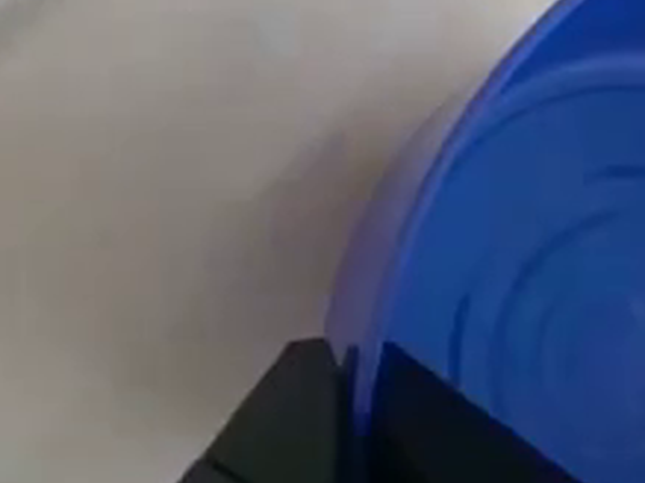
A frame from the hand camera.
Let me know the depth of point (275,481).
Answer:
Somewhere near 7.1cm.
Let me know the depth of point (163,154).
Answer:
Somewhere near 13.5cm.
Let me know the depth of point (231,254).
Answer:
Somewhere near 14.3cm.
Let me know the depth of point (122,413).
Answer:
Somewhere near 13.7cm.
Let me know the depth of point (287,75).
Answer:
Somewhere near 14.4cm.
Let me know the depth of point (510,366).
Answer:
Somewhere near 14.1cm.
